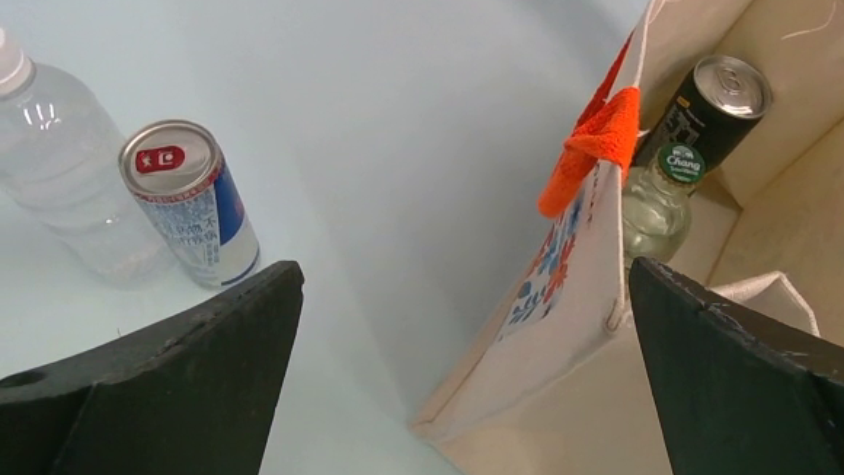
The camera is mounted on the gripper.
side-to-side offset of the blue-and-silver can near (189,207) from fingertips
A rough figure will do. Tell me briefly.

Probably 15cm left.

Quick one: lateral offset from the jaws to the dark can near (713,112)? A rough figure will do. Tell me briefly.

Should be 16cm right.

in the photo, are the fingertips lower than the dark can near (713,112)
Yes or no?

Yes.

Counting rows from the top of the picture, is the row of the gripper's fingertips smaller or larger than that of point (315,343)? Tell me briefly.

The row number is smaller for the gripper's fingertips.

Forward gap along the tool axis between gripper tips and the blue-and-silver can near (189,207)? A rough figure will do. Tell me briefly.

12cm from the fingertips.

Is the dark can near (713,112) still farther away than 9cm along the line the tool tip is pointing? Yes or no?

yes

